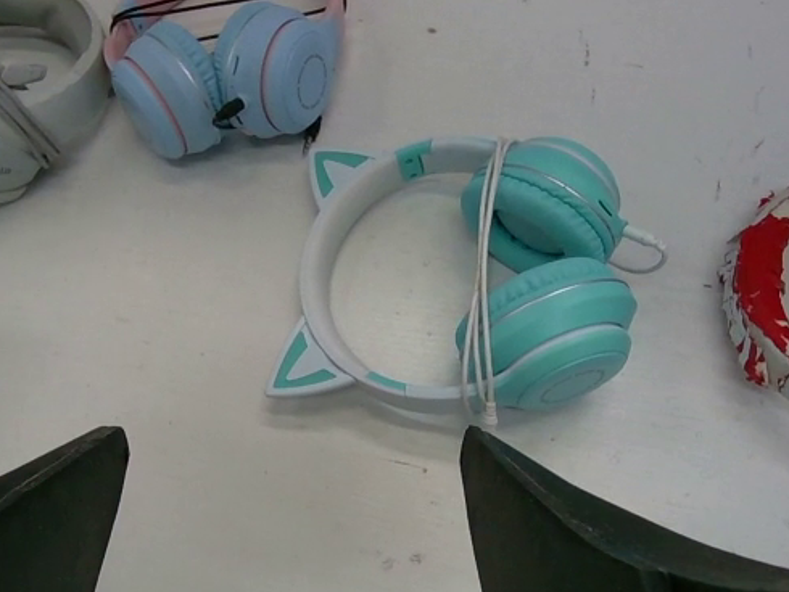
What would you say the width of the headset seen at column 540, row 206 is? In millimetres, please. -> I'd say 183 millimetres.
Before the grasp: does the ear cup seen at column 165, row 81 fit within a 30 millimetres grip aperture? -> No
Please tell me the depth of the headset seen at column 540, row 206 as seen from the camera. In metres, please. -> Around 0.318 metres.
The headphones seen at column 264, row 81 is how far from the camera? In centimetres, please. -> 38.3 centimetres from the camera.
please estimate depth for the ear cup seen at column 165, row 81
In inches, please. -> The ear cup seen at column 165, row 81 sits about 15.0 inches away.
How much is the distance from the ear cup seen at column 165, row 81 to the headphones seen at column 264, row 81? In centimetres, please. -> Around 6.1 centimetres, point to point.
